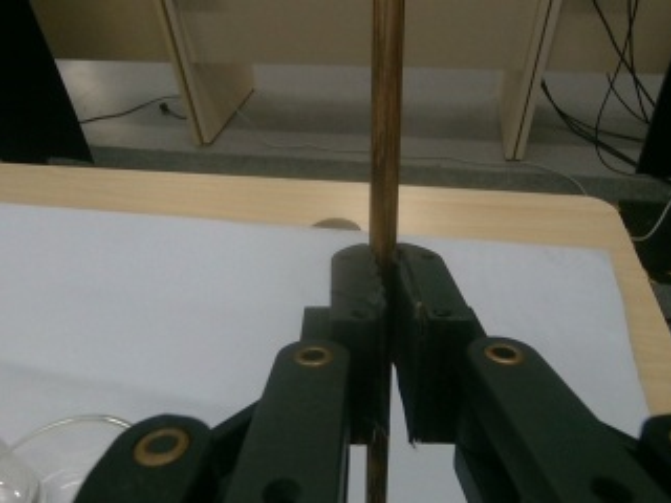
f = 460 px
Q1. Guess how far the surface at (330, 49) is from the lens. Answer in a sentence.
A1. The photo places the surface at (330, 49) at a depth of 1.51 m.

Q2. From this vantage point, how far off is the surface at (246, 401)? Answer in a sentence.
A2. The surface at (246, 401) appears at a camera distance of 0.27 m.

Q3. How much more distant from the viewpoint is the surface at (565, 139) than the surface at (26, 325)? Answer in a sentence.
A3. Compared with the surface at (26, 325), the surface at (565, 139) is farther from the lens by 1.42 m.

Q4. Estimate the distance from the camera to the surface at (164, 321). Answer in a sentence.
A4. The surface at (164, 321) sits 0.32 m from the camera.

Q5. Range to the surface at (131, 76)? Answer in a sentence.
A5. The depth of the surface at (131, 76) is 2.46 m.

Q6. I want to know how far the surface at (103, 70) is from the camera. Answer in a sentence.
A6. Seen from the camera, the surface at (103, 70) lies at a depth of 2.55 m.

